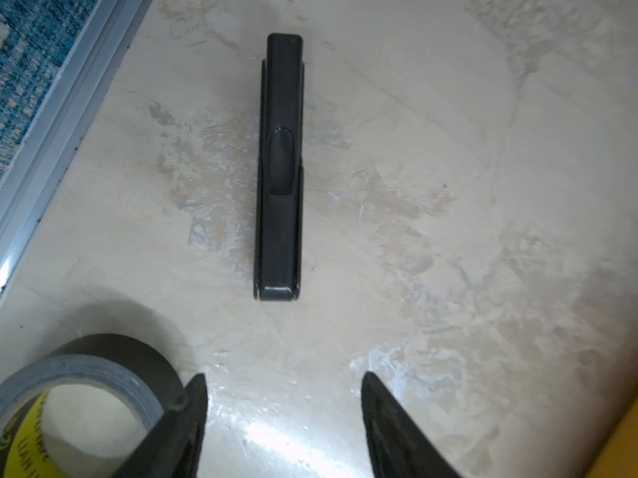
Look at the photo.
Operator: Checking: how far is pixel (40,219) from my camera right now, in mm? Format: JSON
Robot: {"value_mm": 155}
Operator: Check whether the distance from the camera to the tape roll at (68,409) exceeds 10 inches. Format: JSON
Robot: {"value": false}
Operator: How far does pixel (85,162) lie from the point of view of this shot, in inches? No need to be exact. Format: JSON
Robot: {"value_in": 6}
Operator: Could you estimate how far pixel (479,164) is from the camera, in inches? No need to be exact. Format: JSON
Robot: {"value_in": 8}
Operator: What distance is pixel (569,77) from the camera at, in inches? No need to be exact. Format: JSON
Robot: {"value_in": 8}
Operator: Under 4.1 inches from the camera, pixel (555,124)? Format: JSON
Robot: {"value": false}
